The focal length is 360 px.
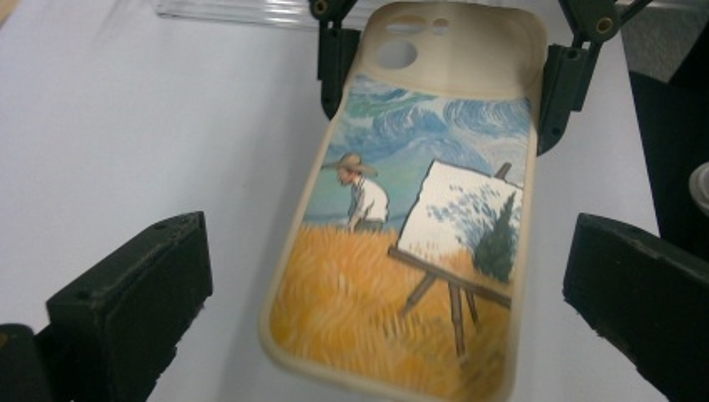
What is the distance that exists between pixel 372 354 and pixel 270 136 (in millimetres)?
182

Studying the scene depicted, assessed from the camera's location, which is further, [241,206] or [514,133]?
[241,206]

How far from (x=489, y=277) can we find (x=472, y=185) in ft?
0.110

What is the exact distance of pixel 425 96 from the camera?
149 millimetres

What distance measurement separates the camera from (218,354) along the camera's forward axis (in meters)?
0.203

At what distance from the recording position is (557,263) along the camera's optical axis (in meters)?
0.218

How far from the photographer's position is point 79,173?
0.249m

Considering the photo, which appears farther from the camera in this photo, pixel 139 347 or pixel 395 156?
pixel 395 156

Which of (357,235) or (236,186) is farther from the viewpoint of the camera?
(236,186)

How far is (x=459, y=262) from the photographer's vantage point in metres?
0.123

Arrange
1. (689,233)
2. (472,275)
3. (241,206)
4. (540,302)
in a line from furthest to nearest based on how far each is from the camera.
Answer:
(689,233)
(241,206)
(540,302)
(472,275)

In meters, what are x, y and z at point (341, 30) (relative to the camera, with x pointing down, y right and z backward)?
(-0.069, -0.005, -0.147)

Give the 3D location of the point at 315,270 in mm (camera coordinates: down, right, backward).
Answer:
(24, -14, -125)

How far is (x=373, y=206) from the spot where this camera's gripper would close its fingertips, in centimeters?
2.0

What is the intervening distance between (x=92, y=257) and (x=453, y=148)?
8.93 inches

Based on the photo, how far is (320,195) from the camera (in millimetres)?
136

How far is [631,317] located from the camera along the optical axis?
0.203 feet

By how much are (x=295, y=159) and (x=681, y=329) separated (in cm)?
21.9

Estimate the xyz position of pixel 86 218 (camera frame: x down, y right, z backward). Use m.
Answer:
(0.011, -0.176, -0.236)

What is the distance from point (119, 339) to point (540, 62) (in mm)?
161

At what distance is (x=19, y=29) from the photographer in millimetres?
302

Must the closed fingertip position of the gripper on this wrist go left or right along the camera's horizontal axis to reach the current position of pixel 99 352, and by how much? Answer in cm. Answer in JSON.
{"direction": "left", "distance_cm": 5.0}

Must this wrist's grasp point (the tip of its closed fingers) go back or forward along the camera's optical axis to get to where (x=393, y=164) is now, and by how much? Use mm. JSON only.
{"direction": "forward", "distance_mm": 25}

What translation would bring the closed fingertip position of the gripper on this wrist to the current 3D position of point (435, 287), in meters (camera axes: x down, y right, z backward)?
(0.021, 0.017, -0.007)

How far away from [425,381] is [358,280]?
0.037m

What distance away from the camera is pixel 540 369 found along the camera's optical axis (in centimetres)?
19.7

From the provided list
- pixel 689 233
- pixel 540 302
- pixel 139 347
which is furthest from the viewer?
pixel 689 233
